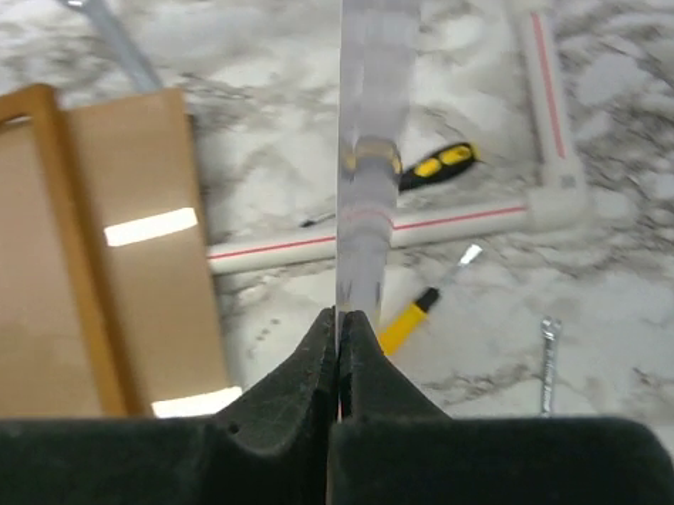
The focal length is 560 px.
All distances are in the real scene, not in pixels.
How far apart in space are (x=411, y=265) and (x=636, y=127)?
212 millimetres

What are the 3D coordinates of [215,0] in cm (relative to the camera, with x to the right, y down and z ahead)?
(-11.1, -23.1, 51.2)

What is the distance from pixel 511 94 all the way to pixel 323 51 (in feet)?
0.55

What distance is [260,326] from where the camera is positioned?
1.580 feet

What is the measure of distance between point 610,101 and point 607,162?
0.166 feet

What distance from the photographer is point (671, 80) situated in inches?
16.84

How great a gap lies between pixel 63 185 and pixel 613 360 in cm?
46.2

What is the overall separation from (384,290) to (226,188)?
0.17 m

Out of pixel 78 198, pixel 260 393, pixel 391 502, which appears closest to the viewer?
pixel 391 502

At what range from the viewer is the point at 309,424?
0.251 feet

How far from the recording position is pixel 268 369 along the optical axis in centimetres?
47.8

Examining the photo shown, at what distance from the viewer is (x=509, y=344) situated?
43.9 cm

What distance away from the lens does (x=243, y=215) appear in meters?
0.49

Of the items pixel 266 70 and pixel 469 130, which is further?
pixel 266 70

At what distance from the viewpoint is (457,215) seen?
425 mm

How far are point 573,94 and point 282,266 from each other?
0.28 meters

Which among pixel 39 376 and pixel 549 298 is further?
pixel 39 376

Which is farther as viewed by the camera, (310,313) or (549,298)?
(310,313)

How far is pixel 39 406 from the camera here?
49.5cm

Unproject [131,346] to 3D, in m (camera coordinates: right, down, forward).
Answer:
(-0.172, 0.079, 0.477)

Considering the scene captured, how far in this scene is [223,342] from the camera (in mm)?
487

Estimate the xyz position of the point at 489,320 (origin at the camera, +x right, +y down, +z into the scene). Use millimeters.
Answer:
(123, 55, 444)

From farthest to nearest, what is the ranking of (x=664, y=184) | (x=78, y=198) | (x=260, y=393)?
(x=78, y=198)
(x=664, y=184)
(x=260, y=393)
